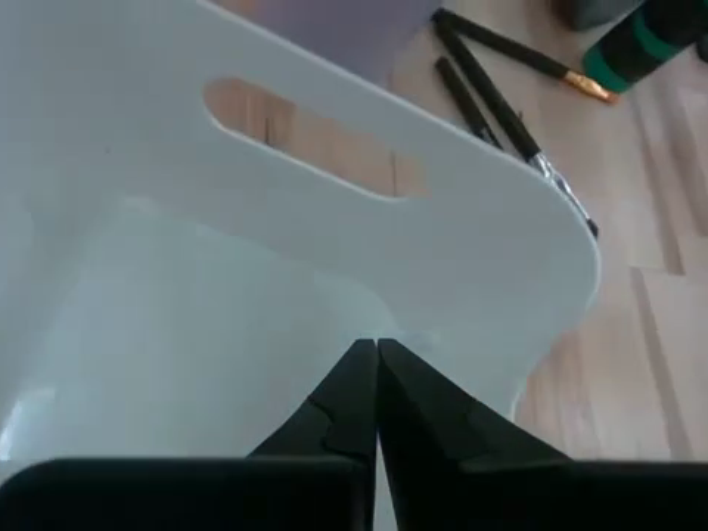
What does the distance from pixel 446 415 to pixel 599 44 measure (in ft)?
0.930

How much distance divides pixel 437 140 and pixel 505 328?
0.200ft

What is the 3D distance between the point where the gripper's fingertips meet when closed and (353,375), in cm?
2.7

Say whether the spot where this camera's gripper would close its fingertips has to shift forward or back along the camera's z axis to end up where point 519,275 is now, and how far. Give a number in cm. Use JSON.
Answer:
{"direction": "forward", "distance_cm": 2.1}

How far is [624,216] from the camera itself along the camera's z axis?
0.841 feet

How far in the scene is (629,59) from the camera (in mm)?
264

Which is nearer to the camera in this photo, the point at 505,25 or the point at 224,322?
the point at 224,322

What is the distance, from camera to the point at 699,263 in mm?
271

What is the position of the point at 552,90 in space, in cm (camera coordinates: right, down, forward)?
(10.9, -9.6, 26.6)

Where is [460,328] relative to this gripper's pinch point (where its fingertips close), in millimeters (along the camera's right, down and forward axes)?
(26, 0, 41)

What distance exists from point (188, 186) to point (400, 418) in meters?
0.099

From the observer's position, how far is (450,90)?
230 millimetres

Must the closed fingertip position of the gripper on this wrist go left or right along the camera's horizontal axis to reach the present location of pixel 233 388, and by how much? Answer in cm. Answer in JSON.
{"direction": "left", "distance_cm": 4.5}

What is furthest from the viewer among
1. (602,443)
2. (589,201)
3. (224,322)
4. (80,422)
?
(589,201)

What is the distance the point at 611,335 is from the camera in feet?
0.737

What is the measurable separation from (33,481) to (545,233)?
115 mm

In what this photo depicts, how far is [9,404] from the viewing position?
12.7 centimetres

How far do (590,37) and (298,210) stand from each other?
0.824 ft

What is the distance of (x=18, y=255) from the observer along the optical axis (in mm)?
133

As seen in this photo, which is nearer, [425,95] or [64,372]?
[64,372]

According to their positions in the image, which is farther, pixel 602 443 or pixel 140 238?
pixel 602 443

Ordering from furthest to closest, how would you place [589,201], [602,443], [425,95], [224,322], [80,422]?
1. [589,201]
2. [425,95]
3. [602,443]
4. [224,322]
5. [80,422]

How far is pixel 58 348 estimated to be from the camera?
0.133m

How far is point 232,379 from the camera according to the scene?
0.149 metres

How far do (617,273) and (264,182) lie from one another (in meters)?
0.187

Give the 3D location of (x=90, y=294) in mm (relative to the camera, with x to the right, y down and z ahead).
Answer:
(-79, 9, 140)

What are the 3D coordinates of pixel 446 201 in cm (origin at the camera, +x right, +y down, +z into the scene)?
(2.4, -1.7, 12.5)
